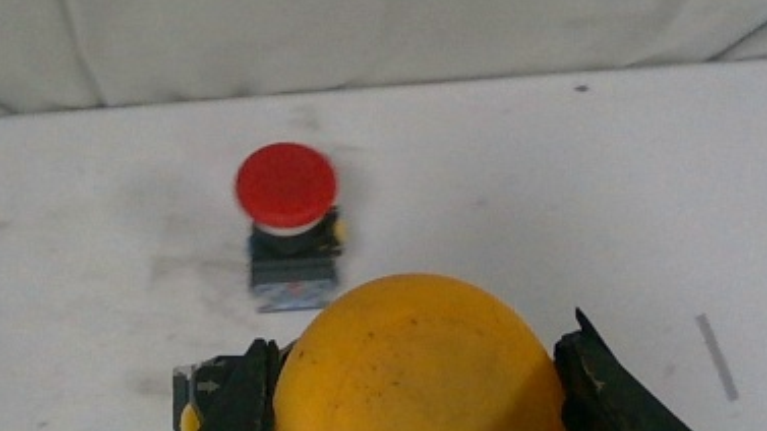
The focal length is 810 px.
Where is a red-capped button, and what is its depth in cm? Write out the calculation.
Location: (285, 186)
Opposite edges: (252, 220), (320, 152)
Apparent size = sqrt((320 - 252)^2 + (220 - 152)^2) = 96 px
Physical size ≈ 3.6 cm
Depth = focal length * physical size / apparent size = 810 * 3.6 / 96 = 30.4 cm
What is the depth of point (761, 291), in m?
0.349
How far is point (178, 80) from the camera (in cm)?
39.6
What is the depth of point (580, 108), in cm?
41.4
